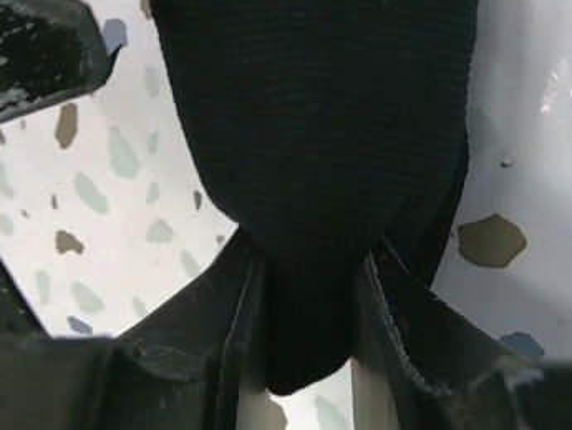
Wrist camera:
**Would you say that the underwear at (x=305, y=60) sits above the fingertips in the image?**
yes

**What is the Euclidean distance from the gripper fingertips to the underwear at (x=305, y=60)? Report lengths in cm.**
5.2

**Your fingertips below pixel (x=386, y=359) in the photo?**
no

